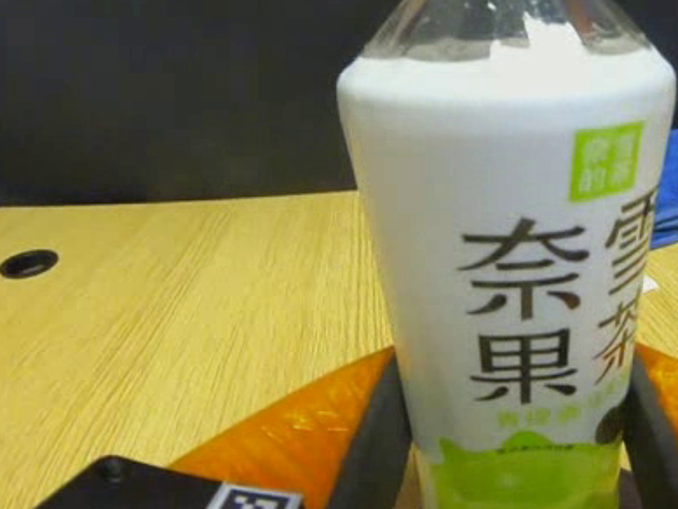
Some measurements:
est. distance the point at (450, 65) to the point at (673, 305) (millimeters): 261
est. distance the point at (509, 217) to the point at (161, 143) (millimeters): 488
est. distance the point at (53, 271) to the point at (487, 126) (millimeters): 428
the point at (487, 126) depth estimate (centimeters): 7.0
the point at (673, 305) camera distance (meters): 0.264
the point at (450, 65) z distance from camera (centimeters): 7.2
